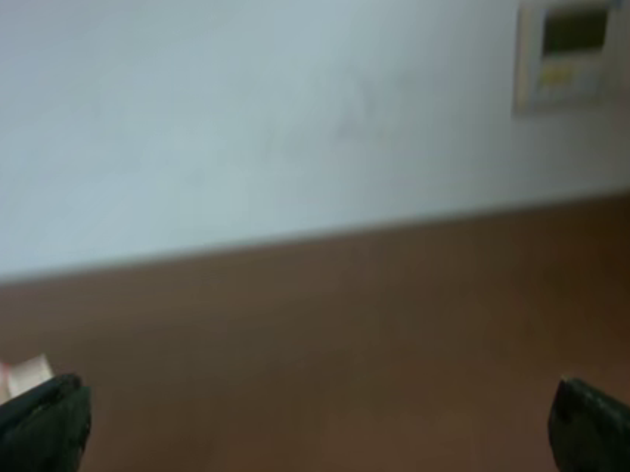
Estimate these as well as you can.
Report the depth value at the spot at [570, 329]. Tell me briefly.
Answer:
433mm.
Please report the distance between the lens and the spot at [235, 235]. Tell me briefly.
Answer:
Around 645mm.
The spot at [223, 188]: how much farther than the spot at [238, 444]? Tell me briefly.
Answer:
Around 260mm, I think.
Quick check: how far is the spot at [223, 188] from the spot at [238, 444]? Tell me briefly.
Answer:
344mm
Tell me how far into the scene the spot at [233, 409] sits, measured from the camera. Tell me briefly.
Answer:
Depth: 392mm.
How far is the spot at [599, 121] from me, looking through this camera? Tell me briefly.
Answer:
Close to 639mm.
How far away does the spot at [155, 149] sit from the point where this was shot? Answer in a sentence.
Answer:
That's 589mm.
